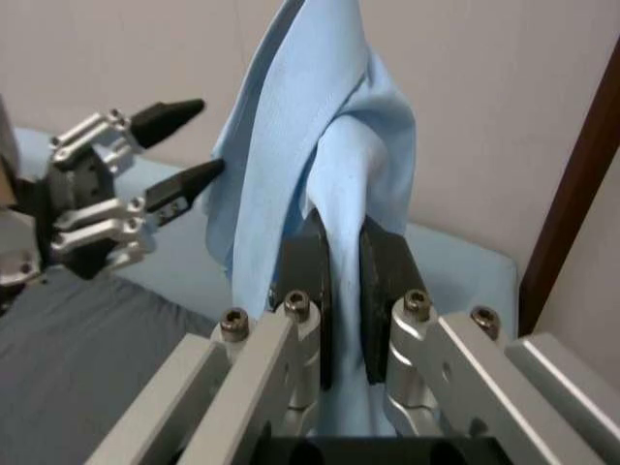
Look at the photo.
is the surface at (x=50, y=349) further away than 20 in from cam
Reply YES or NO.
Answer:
YES
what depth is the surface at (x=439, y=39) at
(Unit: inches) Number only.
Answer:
22.3
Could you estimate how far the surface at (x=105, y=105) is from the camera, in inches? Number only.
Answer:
37.5
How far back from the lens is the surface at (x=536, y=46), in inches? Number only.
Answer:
20.3
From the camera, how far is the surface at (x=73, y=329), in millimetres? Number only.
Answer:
1121
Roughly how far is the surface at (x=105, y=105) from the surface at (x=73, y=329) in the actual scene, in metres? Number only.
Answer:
0.621
